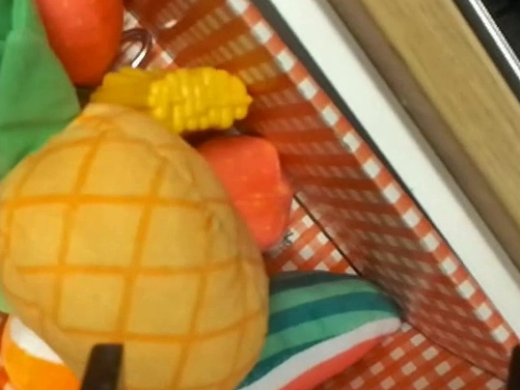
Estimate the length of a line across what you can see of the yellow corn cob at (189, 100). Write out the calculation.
True span ≈ 5.5 cm
Edges: (90, 102), (252, 100)
Apparent span = √((252 - 90)² + (102 - 100)²) = 162 px
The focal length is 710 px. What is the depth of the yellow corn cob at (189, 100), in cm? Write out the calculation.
Depth = focal length × true span / apparent span = 710 × 5.5 / 162 = 24.1 cm
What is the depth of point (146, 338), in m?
0.20
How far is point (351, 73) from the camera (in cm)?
21.2
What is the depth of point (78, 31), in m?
0.24
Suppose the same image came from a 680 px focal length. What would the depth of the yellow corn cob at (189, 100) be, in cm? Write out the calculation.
Depth = focal length × true span / apparent span = 680 × 5.5 / 162 = 23.1 cm
